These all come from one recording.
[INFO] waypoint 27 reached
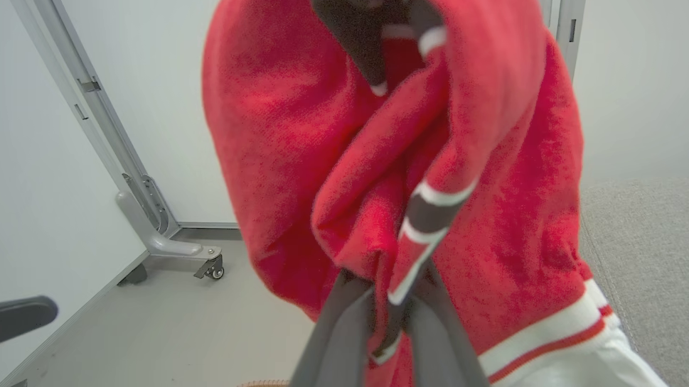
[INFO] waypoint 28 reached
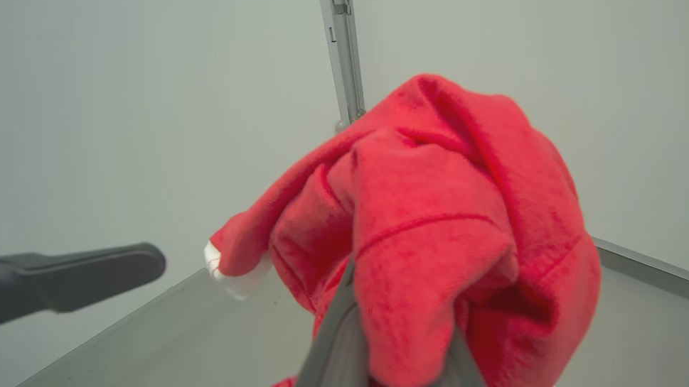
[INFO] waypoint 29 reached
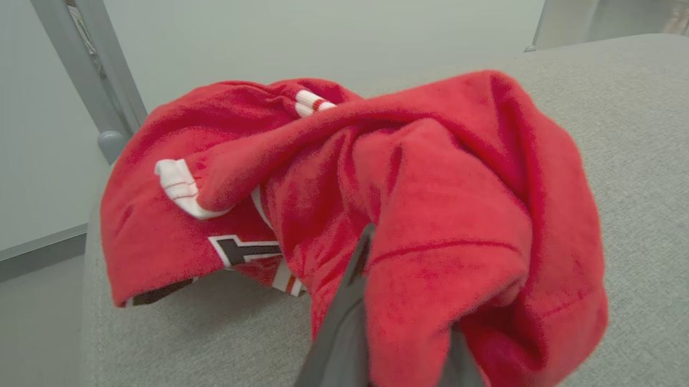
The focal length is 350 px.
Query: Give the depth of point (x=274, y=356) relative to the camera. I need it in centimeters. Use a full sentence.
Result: Point (x=274, y=356) sits 19 centimeters from the camera.
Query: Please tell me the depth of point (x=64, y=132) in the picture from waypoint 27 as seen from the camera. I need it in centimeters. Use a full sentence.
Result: The camera sees point (x=64, y=132) in the picture from waypoint 27 at a depth of 79 centimeters.
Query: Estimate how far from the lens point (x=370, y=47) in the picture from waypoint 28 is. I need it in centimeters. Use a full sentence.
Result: Judging by eye, point (x=370, y=47) in the picture from waypoint 28 is 86 centimeters from the camera.
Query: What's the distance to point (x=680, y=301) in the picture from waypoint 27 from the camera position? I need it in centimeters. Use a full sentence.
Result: The depth at point (x=680, y=301) in the picture from waypoint 27 is 25 centimeters.
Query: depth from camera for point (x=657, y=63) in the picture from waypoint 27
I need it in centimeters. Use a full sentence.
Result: From the lens, point (x=657, y=63) in the picture from waypoint 27 is about 53 centimeters away.
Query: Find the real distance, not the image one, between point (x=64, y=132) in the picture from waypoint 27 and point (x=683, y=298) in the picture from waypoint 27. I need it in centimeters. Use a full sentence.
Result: The vector from point (x=64, y=132) in the picture from waypoint 27 to point (x=683, y=298) in the picture from waypoint 27 has a length of 104 centimeters.
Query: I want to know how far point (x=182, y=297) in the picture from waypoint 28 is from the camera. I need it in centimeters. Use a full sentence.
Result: Point (x=182, y=297) in the picture from waypoint 28 has a depth from the camera of 83 centimeters.
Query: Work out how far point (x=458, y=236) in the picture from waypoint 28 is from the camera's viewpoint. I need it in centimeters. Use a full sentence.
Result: Point (x=458, y=236) in the picture from waypoint 28 appears at a camera distance of 7 centimeters.
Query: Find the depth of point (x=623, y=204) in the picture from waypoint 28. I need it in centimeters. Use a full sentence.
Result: The range from the camera to point (x=623, y=204) in the picture from waypoint 28 is 59 centimeters.
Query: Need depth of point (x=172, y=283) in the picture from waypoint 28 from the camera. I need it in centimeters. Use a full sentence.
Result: From the lens, point (x=172, y=283) in the picture from waypoint 28 is about 74 centimeters away.
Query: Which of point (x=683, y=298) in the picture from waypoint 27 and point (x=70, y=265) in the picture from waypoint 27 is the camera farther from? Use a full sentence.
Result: Between point (x=70, y=265) in the picture from waypoint 27 and point (x=683, y=298) in the picture from waypoint 27, the one that lies farther from the camera is point (x=70, y=265) in the picture from waypoint 27.
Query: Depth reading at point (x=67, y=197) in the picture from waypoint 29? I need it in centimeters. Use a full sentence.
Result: The estimated depth of point (x=67, y=197) in the picture from waypoint 29 from the camera is 64 centimeters.
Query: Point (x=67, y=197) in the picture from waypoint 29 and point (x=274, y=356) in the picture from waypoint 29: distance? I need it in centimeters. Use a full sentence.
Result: The 3D distance between point (x=67, y=197) in the picture from waypoint 29 and point (x=274, y=356) in the picture from waypoint 29 comes to 64 centimeters.
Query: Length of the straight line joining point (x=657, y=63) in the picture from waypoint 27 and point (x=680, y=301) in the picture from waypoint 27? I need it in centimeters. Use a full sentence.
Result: Taking depth into account, point (x=657, y=63) in the picture from waypoint 27 and point (x=680, y=301) in the picture from waypoint 27 are 49 centimeters apart.
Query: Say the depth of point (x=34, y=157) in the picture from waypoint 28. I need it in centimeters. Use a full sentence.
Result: The distance from the camera to point (x=34, y=157) in the picture from waypoint 28 is 53 centimeters.
